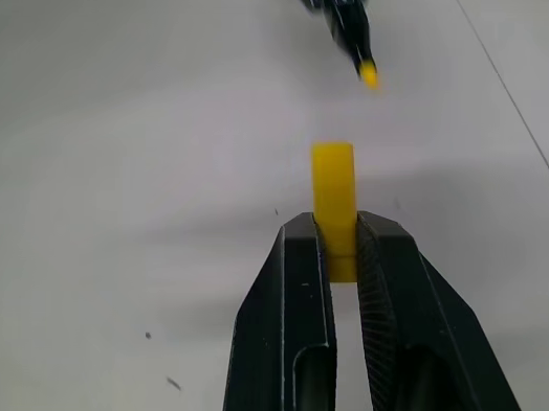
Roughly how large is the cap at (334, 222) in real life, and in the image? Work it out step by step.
Real size ≈ 3.1 cm
Edges: (332, 143), (337, 282)
Apparent size = √((337 - 332)² + (282 - 143)²) = 139 px
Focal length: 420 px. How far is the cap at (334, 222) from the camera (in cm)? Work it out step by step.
Distance from the camera = focal length × real size / apparent size = 420 × 3.1 / 139 = 9.4 cm
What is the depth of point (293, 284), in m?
0.069
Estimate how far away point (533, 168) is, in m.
0.245
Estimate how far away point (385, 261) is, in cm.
7.1
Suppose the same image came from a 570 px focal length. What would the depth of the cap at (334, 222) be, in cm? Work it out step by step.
Distance from the camera = focal length × real size / apparent size = 570 × 3.1 / 139 = 12.7 cm
